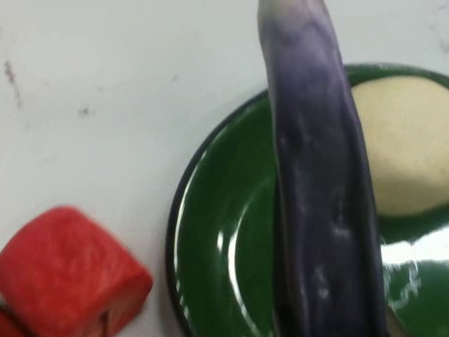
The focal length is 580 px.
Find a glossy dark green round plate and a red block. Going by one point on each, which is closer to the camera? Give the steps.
Glossy dark green round plate: at (216, 253), depth ≈ 32.4 cm
Red block: at (72, 282), depth ≈ 27.8 cm
Compare the depths: 27.8 < 32.4
Answer: red block
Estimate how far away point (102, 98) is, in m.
0.374
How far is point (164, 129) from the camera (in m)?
0.365
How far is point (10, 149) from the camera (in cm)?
36.4
